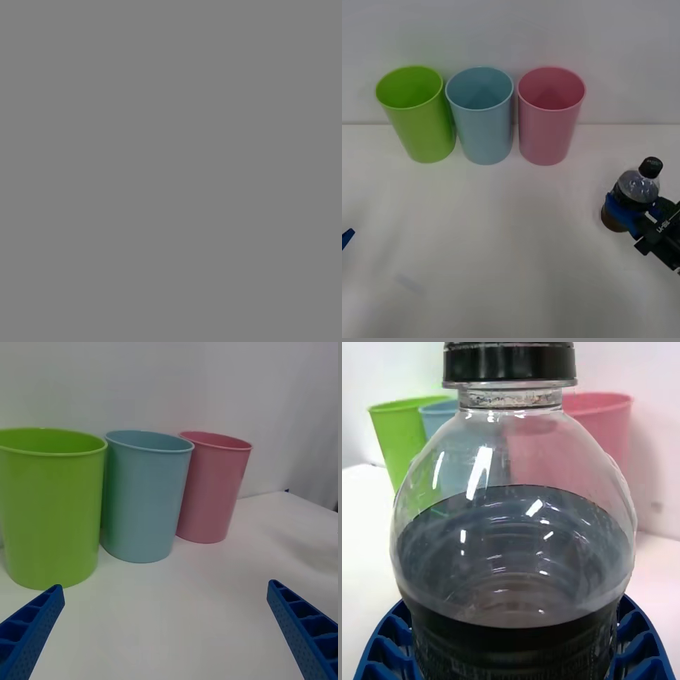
Estimate the real-world distance between the spot at pixel x=385, y=537 and the spot at pixel x=603, y=366.
(1) 24.6 cm (2) 89.6 cm (3) 47.0 cm (4) 171.0 cm
(3) 47.0 cm
I'm wondering how far the spot at pixel x=365, y=447 is from the spot at pixel x=679, y=342.
(1) 90.1 cm (2) 44.1 cm (3) 21.6 cm
(1) 90.1 cm
Work out whether the spot at pixel x=385, y=537 or the spot at pixel x=608, y=397 is the more distant one.
(1) the spot at pixel x=608, y=397 (2) the spot at pixel x=385, y=537
(2) the spot at pixel x=385, y=537
How far does the spot at pixel x=608, y=397 sit from the spot at pixel x=369, y=633?
(1) 42.5 cm (2) 19.8 cm
(1) 42.5 cm
Is the spot at pixel x=365, y=447 less than 40 cm away from where the picture was taken?
(1) Yes (2) No
(2) No
How far back from the lens is the spot at pixel x=634, y=353?
(1) 17.9 cm (2) 76.2 cm (3) 37.0 cm
(3) 37.0 cm
If you measured from the camera, would the spot at pixel x=603, y=366 or the spot at pixel x=679, y=342 be closer?
(1) the spot at pixel x=679, y=342 (2) the spot at pixel x=603, y=366
(1) the spot at pixel x=679, y=342
